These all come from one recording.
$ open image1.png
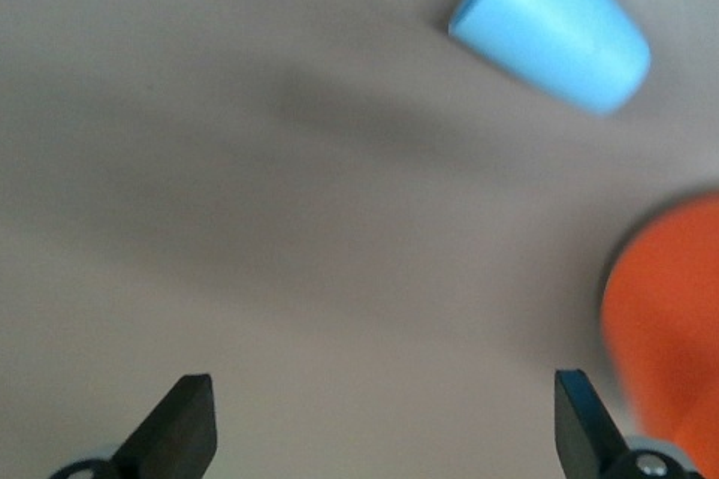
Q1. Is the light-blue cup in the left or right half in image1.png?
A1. Right.

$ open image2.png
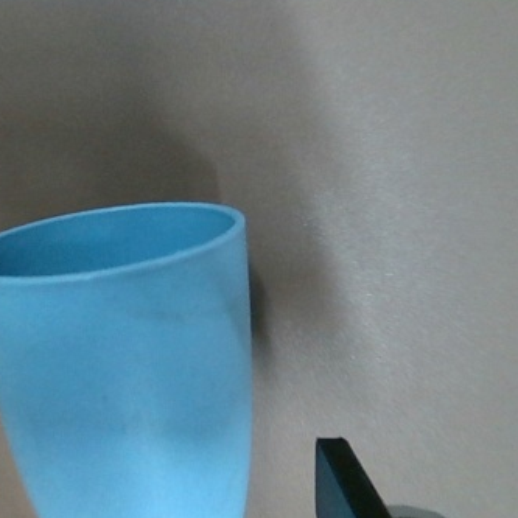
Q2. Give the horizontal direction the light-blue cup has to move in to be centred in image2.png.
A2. Right.

